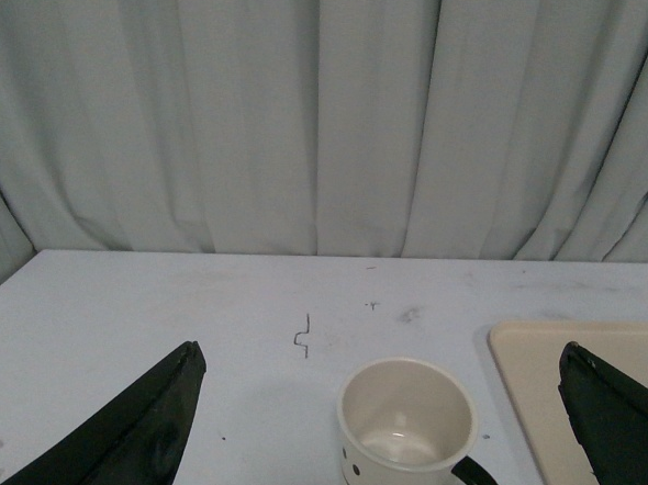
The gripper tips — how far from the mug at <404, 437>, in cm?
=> The gap from the gripper tips to the mug at <404, 437> is around 31.3 cm.
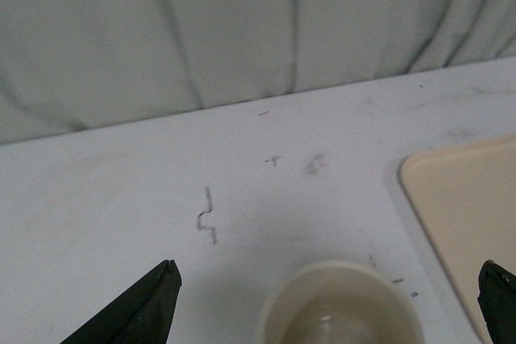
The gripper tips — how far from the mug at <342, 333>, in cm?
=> The gap from the gripper tips to the mug at <342, 333> is around 21.5 cm.
